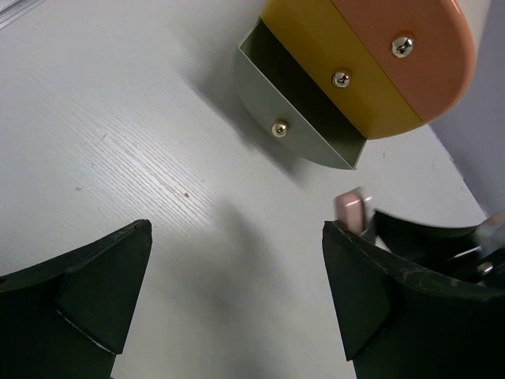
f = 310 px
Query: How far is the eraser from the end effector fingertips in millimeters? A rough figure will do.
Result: Around 171 millimetres
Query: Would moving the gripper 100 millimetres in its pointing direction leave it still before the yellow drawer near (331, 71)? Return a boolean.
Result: True
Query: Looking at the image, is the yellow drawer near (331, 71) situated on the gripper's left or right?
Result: Right
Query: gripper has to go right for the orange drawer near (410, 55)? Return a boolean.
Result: True
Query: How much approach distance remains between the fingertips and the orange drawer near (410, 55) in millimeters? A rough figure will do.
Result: Around 210 millimetres
